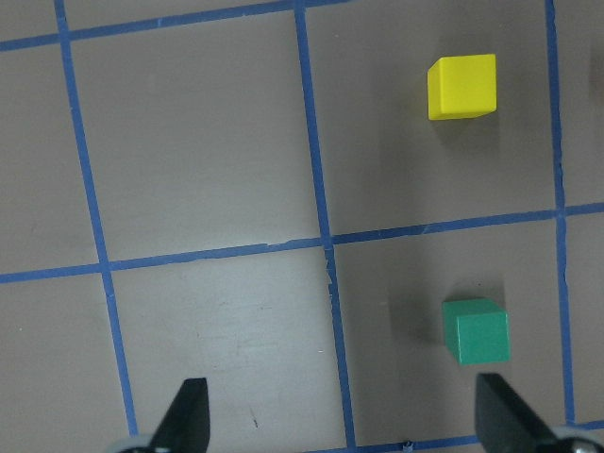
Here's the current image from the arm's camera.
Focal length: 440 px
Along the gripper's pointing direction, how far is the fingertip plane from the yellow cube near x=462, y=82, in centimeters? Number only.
24.8

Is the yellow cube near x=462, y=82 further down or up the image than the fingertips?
up

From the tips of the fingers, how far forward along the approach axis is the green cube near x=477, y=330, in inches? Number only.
9.9

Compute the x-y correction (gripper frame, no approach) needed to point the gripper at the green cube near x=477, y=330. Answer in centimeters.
14.9 right, 6.8 down

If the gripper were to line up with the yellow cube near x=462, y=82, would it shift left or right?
right

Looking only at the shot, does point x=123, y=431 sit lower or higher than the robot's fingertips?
lower

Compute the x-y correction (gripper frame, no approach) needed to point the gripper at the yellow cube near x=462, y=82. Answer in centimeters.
12.6 right, 16.0 up

